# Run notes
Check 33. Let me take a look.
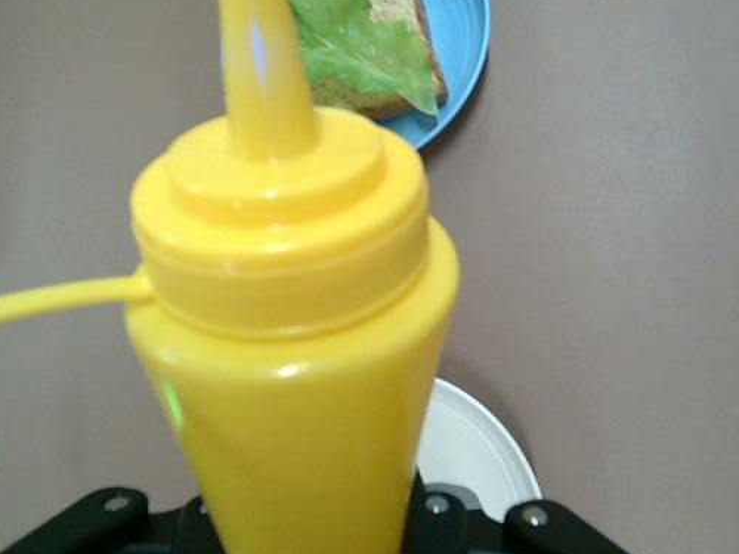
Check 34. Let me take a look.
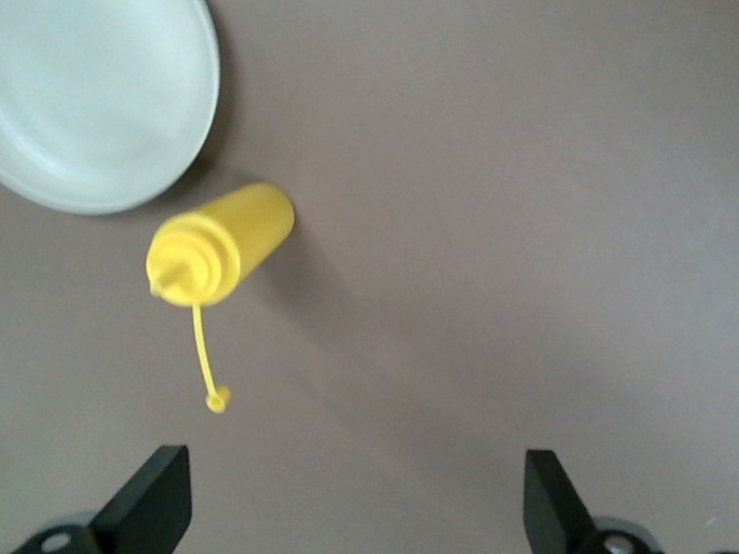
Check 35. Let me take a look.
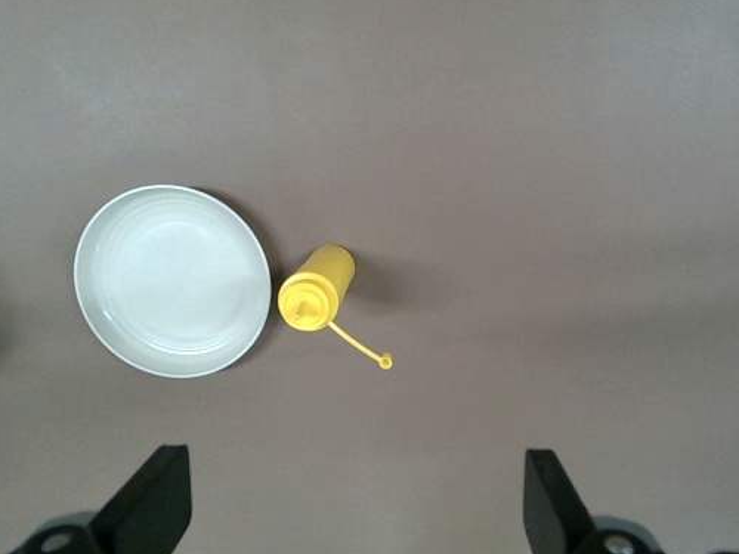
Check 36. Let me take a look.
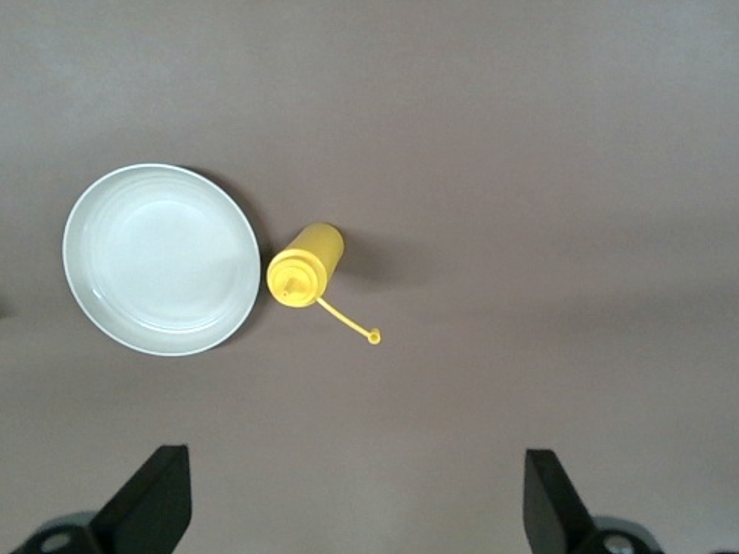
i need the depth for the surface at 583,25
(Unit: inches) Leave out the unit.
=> 20.3
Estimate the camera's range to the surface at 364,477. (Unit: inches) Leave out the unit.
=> 25.9
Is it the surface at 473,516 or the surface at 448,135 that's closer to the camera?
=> surface at 448,135
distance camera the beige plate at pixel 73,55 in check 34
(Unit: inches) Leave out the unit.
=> 15.9
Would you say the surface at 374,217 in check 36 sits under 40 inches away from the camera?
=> Yep
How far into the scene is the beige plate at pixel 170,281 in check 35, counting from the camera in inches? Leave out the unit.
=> 23.6
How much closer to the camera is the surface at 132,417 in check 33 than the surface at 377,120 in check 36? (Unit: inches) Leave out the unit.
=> 4.2
